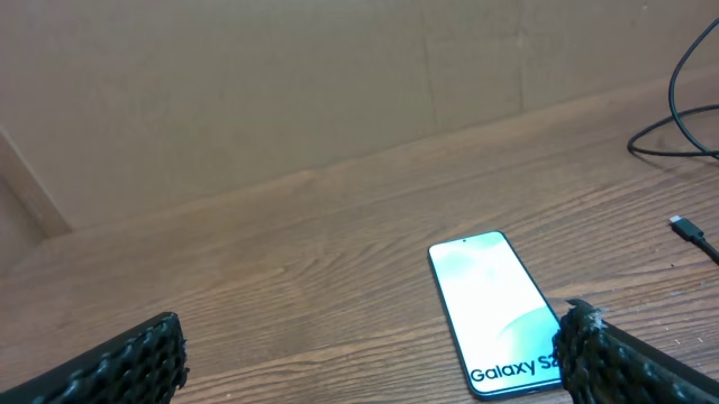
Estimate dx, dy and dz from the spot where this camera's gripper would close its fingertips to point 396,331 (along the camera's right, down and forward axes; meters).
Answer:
(0.030, 0.071, 0.202)

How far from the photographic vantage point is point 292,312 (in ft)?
1.130

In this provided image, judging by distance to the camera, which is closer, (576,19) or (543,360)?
(543,360)

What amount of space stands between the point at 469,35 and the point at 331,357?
1.638 feet

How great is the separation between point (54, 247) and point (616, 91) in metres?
0.975

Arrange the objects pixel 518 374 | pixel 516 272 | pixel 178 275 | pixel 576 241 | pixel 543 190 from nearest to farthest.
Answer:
pixel 518 374 → pixel 516 272 → pixel 576 241 → pixel 543 190 → pixel 178 275

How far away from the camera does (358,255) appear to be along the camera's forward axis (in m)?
0.393

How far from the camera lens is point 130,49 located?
0.524 m

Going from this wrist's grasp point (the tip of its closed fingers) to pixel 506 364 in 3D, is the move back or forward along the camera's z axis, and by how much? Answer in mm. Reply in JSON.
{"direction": "forward", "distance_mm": 148}

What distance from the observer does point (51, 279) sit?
0.519 metres

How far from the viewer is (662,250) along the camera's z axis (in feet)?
0.985

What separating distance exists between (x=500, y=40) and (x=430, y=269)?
40.9cm

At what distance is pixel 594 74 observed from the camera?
597 mm

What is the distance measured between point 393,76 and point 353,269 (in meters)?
0.338

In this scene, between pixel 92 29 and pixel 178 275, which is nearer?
pixel 178 275

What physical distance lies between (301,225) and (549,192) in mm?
300

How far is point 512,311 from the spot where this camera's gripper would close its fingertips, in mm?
222

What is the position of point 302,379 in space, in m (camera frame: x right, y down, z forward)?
(-0.044, 0.137, 0.281)

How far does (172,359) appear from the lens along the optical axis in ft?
0.257

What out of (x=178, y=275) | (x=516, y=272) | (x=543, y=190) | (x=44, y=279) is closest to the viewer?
(x=516, y=272)

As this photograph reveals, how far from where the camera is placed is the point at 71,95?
545 millimetres

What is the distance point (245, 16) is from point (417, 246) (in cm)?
40.6

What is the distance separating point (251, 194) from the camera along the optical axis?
0.598m

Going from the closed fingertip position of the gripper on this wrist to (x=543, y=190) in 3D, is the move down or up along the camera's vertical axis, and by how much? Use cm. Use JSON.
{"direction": "up", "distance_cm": 4.8}

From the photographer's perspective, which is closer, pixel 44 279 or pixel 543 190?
pixel 543 190

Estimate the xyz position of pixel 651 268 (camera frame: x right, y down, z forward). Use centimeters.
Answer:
(23.2, 5.3, 28.8)

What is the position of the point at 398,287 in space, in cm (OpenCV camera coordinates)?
(3.5, 7.9, 33.8)
